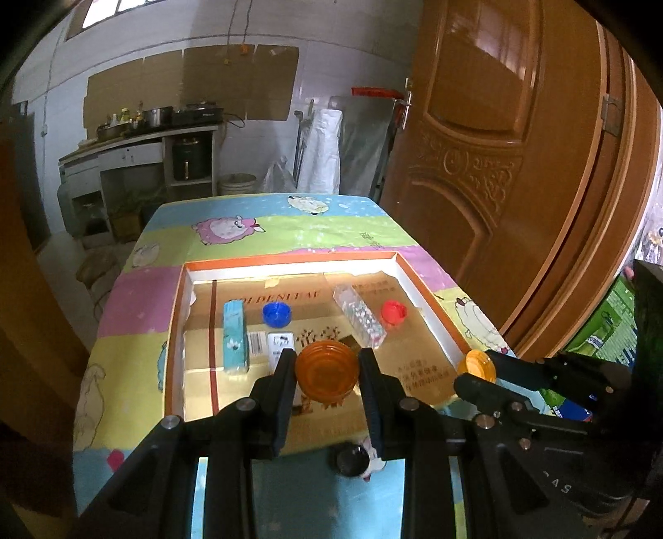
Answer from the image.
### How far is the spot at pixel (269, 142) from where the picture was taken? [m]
1.706 meters

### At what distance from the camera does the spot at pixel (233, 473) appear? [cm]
4.8 centimeters

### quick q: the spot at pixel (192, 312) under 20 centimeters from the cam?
no

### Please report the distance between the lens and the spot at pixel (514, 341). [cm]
54.3 centimeters

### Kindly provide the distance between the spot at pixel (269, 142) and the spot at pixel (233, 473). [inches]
82.0 inches

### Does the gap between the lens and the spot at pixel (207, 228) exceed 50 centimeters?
no

